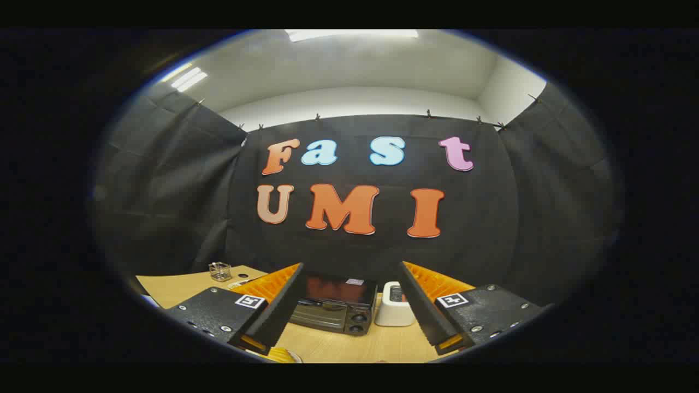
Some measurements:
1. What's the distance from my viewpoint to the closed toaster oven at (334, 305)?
373 millimeters
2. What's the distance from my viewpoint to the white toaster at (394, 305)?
406 millimeters
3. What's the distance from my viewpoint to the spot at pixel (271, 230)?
1004 millimeters
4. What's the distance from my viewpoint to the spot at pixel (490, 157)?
772 millimeters
